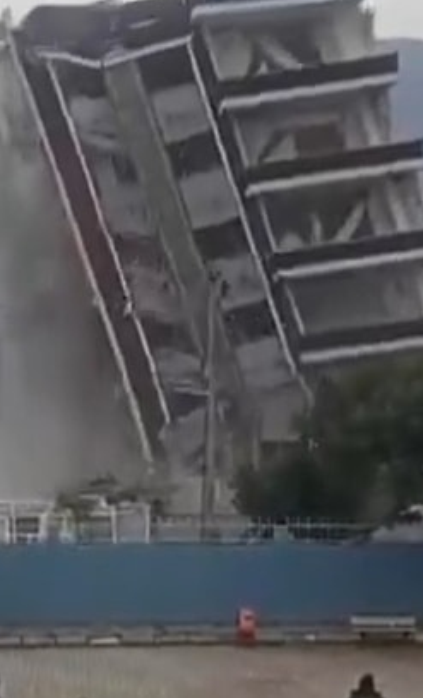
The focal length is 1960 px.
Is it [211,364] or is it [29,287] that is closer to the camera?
[211,364]

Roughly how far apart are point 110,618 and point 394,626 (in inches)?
204

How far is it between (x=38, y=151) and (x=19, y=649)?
36.5 metres

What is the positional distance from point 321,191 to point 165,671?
109 feet

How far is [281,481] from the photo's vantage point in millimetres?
38809

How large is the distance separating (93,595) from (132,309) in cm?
2830

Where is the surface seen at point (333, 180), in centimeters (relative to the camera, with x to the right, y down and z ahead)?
(368, -508, 6003)

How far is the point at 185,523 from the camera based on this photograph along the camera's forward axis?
41.6 m

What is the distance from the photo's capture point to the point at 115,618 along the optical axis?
35.1m

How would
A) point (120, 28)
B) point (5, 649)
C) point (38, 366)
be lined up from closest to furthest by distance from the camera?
point (5, 649) < point (120, 28) < point (38, 366)

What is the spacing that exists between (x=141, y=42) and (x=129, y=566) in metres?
28.9

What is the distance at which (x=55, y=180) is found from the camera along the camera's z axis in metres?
63.4

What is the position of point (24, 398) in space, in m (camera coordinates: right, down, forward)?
(-7.25, 1.92, 75.88)

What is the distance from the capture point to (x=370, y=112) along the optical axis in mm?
62643

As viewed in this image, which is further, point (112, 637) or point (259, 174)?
point (259, 174)

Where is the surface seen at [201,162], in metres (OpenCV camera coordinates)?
(-0.33, -5.87, 62.29)

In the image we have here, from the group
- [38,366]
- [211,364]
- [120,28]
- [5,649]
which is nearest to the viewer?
[5,649]

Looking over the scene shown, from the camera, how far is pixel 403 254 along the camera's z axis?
60.4 m

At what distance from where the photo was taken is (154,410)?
6311cm

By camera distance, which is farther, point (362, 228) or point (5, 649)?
point (362, 228)

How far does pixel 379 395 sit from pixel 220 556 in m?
4.09

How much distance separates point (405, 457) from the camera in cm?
3346

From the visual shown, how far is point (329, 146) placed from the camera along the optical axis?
62247 mm
